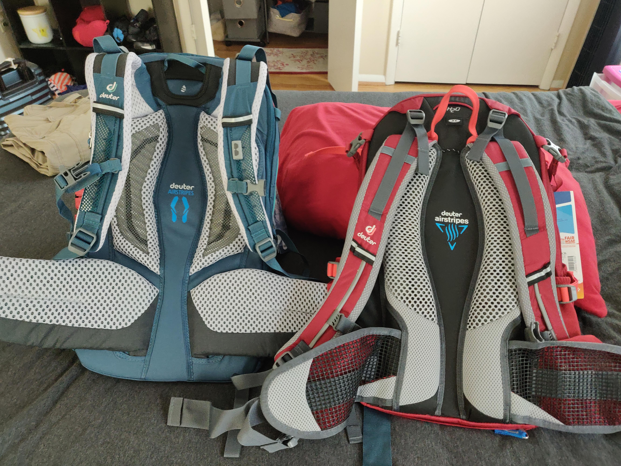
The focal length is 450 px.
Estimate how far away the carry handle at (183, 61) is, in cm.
70.2
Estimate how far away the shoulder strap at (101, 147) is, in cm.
65.2
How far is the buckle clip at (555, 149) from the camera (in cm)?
71.2
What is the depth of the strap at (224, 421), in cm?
59.2
